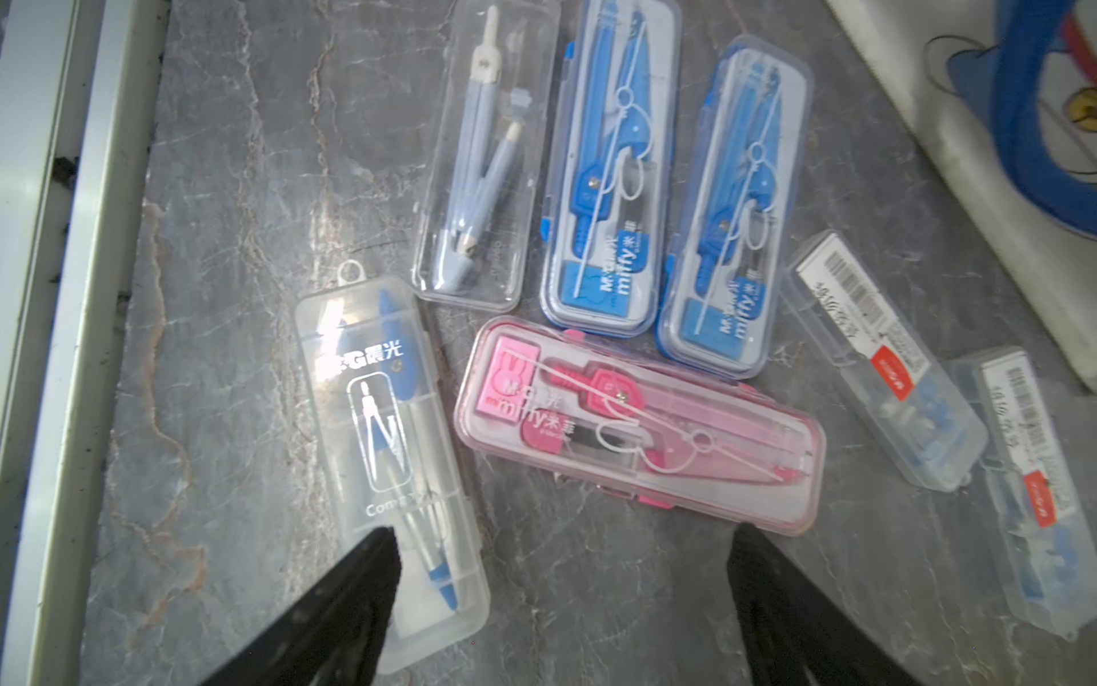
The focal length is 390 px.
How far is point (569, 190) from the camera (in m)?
0.171
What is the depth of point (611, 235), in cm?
17.2
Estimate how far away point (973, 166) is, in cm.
20.8
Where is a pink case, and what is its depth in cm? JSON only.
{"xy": [641, 427], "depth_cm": 15.9}
